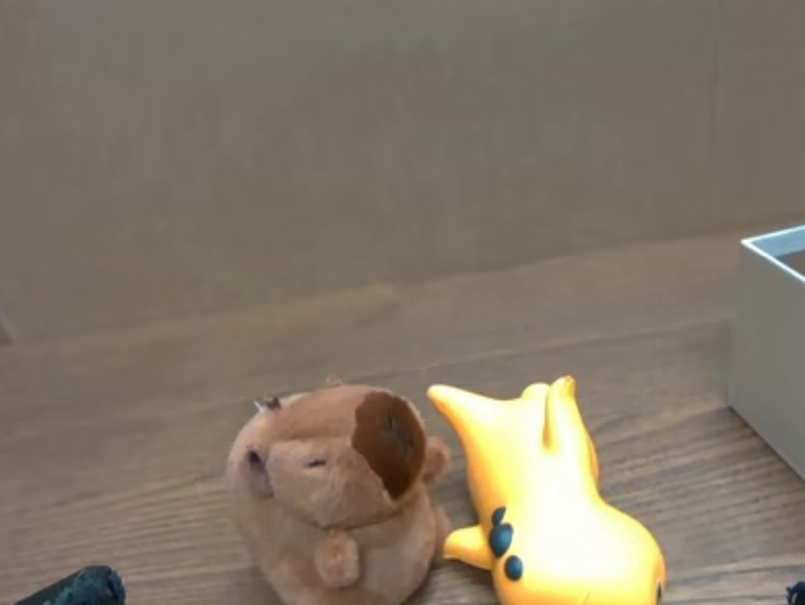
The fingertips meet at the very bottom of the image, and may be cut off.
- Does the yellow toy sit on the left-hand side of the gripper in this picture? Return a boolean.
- False
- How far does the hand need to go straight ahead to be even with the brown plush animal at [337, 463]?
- Approximately 134 mm.
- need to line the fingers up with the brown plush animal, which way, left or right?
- left
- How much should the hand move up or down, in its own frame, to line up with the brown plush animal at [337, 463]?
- 68 mm down.
